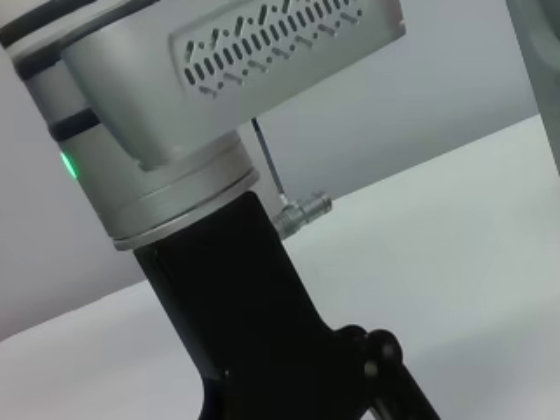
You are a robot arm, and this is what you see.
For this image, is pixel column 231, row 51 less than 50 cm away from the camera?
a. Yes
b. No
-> a.
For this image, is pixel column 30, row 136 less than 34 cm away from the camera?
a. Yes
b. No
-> b.
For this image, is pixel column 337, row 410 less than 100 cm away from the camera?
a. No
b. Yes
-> b.
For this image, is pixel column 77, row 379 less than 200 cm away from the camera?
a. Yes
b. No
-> a.
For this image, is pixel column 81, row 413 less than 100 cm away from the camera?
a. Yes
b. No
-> a.
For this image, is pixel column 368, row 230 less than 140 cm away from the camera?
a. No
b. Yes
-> b.
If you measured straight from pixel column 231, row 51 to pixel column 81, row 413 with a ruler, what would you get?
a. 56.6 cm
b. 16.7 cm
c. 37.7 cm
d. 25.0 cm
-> c.
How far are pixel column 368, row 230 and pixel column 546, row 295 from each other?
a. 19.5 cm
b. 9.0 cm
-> a.
